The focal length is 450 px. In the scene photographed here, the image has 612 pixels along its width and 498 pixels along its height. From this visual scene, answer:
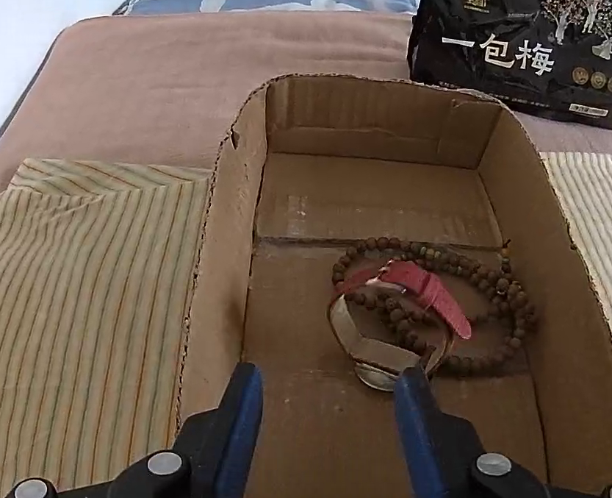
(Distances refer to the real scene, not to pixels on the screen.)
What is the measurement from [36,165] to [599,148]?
48.3 centimetres

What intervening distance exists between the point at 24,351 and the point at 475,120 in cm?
31.3

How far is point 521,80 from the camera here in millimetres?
358

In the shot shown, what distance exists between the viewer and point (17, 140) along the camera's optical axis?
0.334 meters

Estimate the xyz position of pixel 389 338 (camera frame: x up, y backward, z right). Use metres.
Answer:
(-0.045, -0.225, 0.042)

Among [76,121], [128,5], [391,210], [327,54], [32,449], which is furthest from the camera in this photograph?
[128,5]

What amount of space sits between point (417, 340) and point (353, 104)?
156mm

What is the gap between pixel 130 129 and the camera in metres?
0.341

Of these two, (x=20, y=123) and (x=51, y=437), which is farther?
(x=20, y=123)

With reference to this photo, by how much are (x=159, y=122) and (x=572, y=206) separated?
330 mm

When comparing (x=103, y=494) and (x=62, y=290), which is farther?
(x=62, y=290)

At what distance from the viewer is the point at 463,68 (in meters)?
0.361

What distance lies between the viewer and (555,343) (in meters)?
0.201

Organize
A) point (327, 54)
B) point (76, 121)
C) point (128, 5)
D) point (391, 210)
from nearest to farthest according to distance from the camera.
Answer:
1. point (391, 210)
2. point (76, 121)
3. point (327, 54)
4. point (128, 5)

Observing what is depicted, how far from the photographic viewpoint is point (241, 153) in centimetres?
25.0

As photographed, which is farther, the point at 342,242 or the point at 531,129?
the point at 531,129

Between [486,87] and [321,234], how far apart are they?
23.0 centimetres

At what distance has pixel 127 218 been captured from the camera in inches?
10.85

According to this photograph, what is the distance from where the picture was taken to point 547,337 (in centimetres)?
20.7

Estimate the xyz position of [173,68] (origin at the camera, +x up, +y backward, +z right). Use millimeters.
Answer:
(176, -403, -129)

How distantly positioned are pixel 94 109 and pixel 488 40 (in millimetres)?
351

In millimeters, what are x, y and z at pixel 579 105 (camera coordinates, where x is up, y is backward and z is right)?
(139, -360, 258)

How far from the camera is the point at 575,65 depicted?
1.119 ft
